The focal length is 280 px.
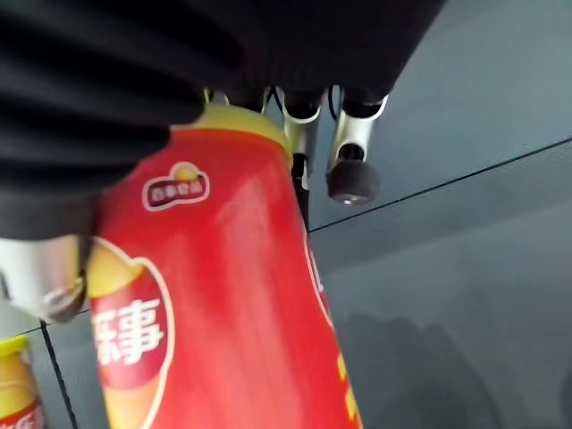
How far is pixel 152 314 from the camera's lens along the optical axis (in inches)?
2.63

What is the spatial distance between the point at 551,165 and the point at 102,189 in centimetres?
28.0

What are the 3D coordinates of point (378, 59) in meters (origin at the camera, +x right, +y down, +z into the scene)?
(0.025, -0.040, 0.067)

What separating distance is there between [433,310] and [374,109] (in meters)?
0.184

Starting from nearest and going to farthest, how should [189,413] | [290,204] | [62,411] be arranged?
[189,413] < [290,204] < [62,411]

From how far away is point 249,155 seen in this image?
0.254ft

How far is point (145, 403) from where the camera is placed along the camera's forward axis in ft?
0.212

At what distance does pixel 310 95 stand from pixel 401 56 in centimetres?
5.8

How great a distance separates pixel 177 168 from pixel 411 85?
0.237 meters

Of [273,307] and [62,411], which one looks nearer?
[273,307]

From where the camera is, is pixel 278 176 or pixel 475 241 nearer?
pixel 278 176

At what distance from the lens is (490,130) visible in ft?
0.707

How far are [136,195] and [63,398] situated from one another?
1.369 ft

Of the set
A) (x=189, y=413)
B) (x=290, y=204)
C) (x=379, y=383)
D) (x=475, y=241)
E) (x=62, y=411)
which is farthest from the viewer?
(x=62, y=411)

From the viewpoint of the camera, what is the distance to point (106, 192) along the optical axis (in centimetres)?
6.7

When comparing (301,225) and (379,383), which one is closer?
(301,225)

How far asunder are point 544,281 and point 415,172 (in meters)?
0.120

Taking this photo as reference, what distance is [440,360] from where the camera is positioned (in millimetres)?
225

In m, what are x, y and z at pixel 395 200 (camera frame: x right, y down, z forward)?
(0.103, -0.023, 0.237)

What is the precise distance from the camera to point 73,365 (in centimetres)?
34.2

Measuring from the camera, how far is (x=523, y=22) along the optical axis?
0.684 feet

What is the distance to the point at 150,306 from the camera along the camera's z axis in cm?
6.7

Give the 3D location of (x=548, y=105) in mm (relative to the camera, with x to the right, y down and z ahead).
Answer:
(201, -90, 203)
